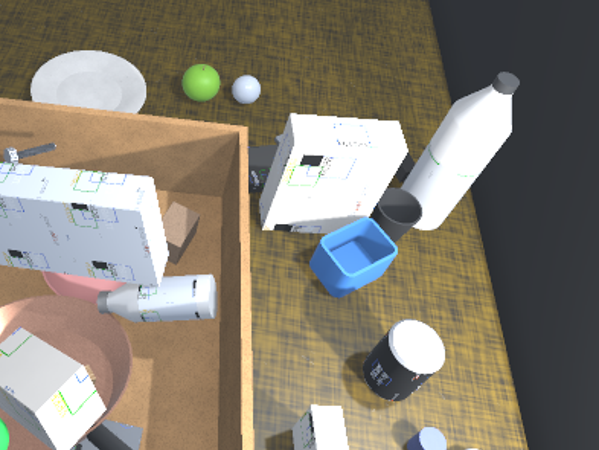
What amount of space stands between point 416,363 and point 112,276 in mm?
403

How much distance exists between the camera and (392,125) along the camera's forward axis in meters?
0.934

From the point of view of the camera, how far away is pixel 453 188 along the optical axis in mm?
1036

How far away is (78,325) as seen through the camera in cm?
83.3

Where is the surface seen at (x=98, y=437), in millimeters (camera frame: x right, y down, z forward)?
(-221, 233, 679)

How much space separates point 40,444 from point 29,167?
323 mm

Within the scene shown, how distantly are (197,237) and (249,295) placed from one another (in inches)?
9.99

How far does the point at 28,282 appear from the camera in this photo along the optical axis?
2.858 feet

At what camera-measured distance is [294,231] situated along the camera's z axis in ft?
3.455

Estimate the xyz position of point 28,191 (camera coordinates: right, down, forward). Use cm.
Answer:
(-31.2, -3.6, 67.4)

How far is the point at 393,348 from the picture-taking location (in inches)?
33.77

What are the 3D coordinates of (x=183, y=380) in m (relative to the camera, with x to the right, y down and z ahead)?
(-0.160, 0.212, 0.862)

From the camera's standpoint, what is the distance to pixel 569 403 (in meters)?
0.902

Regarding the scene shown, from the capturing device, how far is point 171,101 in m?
1.153

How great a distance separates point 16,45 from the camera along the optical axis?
1.134 meters
